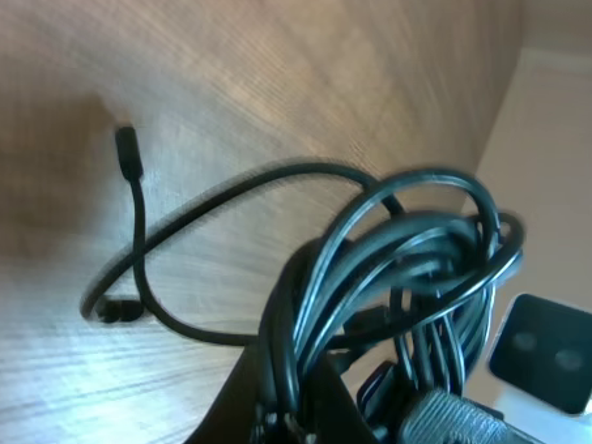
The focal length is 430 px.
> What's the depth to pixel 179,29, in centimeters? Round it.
18 cm.
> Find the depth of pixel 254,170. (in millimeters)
252 mm.
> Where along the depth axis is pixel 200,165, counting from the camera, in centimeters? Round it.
21 cm.
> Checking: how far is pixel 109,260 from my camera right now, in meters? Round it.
0.19 m.
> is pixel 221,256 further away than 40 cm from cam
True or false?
False.
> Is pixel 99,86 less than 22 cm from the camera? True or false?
True.
